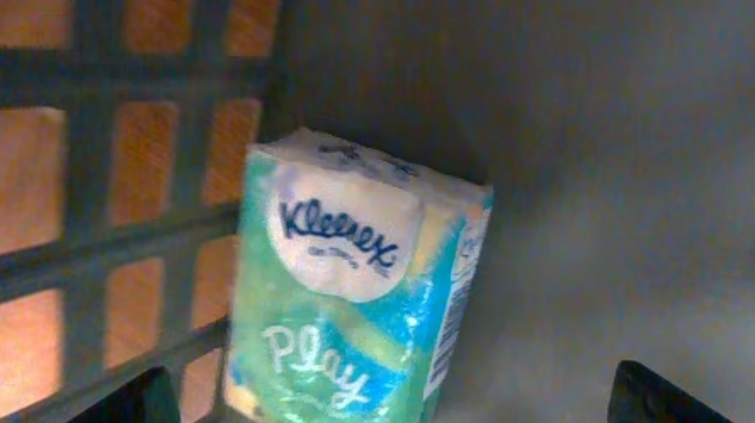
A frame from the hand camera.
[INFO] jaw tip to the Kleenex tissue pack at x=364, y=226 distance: 4 cm.
